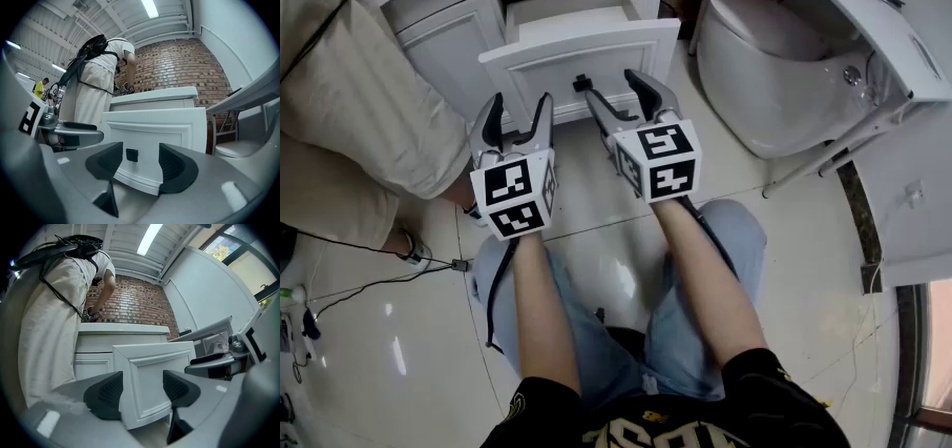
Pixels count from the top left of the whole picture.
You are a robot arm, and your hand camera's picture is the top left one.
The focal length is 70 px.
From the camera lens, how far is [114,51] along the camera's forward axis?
47.0 centimetres

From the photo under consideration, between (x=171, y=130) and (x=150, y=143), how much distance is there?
0.161ft

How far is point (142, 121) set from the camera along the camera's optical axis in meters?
0.130

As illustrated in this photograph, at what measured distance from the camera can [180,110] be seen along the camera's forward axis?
11.2 cm

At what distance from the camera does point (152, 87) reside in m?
0.908

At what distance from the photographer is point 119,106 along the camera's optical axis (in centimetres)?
47.4

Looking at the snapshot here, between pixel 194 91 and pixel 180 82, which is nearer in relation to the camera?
pixel 194 91

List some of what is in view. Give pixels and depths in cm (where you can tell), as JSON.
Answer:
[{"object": "panel", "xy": [175, 127], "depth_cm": 11.1}, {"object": "knob", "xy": [131, 155]}]

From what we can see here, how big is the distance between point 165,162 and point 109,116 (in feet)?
0.491

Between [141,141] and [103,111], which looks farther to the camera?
[103,111]

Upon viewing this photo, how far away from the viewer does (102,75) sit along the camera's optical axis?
0.399 meters

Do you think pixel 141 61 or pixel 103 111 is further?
pixel 141 61

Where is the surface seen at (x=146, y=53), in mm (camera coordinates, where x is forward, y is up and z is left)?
(1112, 1180, -124)

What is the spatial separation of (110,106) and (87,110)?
197mm

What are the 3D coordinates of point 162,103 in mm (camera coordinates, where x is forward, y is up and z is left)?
(345, 39, -120)

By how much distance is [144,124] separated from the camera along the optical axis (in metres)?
0.128

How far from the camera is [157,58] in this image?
97.4 cm

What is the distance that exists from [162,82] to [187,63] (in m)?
0.508
